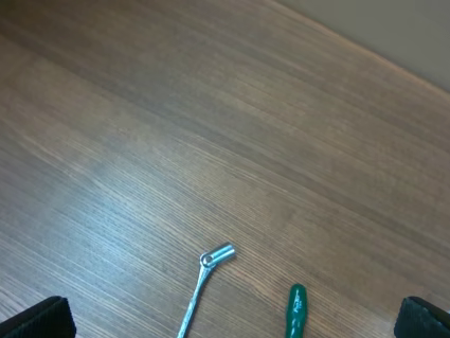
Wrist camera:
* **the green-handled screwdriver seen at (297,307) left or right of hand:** Right
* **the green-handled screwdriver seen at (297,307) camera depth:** 13 in
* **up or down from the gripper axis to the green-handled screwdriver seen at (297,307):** Down
